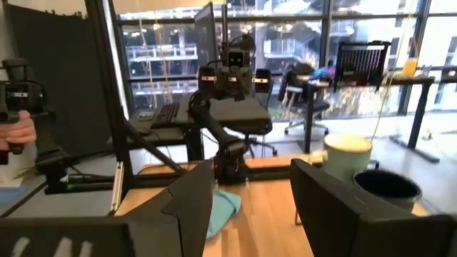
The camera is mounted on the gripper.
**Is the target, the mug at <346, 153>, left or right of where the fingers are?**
right

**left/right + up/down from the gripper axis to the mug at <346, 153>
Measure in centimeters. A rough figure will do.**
right: 21 and down: 15

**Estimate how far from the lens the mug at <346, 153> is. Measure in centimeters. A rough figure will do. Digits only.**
45

